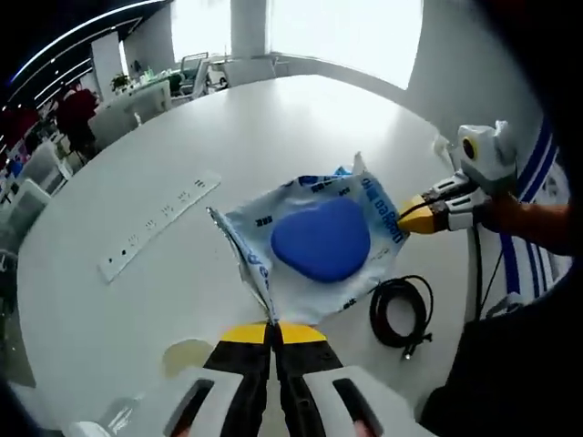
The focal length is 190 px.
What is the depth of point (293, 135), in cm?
46.6
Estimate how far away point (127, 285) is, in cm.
23.8
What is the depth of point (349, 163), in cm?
40.8
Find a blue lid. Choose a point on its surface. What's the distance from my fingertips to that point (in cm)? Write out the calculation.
Where the fingertips would meet: pixel (278, 305), depth ≈ 12.4 cm
Blue lid: pixel (322, 240), depth ≈ 15.7 cm
Ahead = object depth - fingertip depth = 15.7 - 12.4 = 3.3 cm
Right of the fingertips ≈ 3.6 cm
Down from the fingertips ≈ -4.3 cm
Distance = √(ahead² + right² + down²) = √(3.3² + 3.6² + (-4.3)²) = 6.5 cm
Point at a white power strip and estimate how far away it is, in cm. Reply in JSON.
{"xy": [120, 255], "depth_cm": 26.7}
